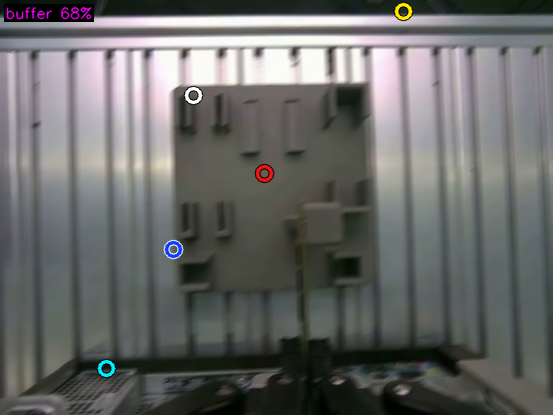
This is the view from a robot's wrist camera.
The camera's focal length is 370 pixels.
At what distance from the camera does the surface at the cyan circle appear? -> 375 mm
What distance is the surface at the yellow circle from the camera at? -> 1288 mm
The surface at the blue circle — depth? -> 388 mm
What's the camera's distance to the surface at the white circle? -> 387 mm
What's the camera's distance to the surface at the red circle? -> 386 mm
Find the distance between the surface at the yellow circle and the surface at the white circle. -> 1197 mm
